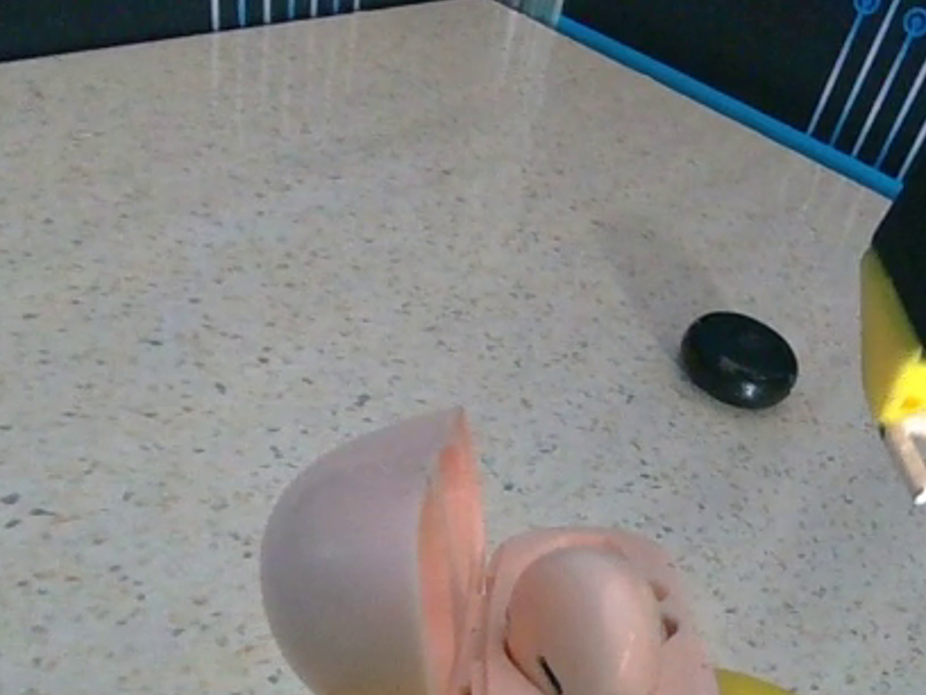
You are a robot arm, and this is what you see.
Would the small black round disc at (738,357) appear on the left or right if this photo were shown mirrored? Left
If this photo were mirrored left to right, would the small black round disc at (738,357) end up on the left half? Yes
